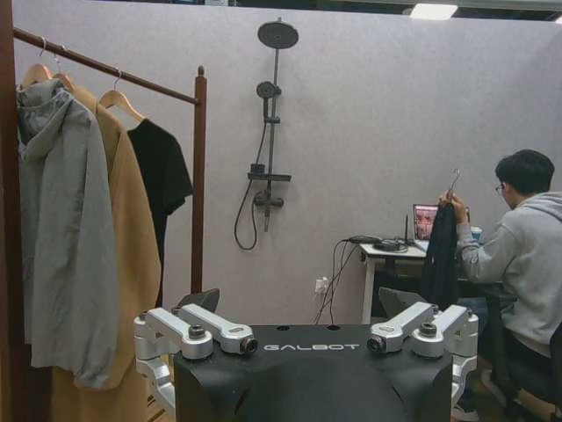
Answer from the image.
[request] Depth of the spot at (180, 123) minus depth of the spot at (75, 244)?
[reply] 1.45 metres
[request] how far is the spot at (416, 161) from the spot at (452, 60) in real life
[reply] 0.66 metres
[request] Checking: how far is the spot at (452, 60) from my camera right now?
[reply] 2.14 metres
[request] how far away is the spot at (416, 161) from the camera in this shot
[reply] 2.21 metres
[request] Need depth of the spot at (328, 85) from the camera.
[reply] 2.18 metres
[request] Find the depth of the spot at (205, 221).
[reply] 2.29 metres
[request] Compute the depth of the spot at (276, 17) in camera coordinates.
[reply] 2.13 metres
